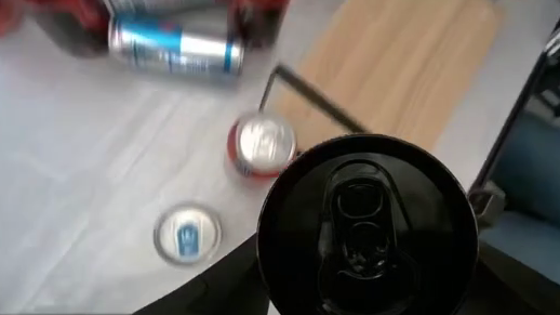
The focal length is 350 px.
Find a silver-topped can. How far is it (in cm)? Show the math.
Location: (262, 140)
Opposite edges: (261, 113), (261, 178)
Size in the image = 178 - 113 = 65 px
Physical size ~ 5.9 cm
Depth = focal length * physical size / size in the image = 350 * 5.9 / 65 = 31.8 cm
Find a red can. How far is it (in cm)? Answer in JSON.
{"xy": [260, 28], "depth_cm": 38.9}
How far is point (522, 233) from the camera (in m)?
0.664
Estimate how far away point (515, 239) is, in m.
0.657
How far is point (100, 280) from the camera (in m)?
0.380
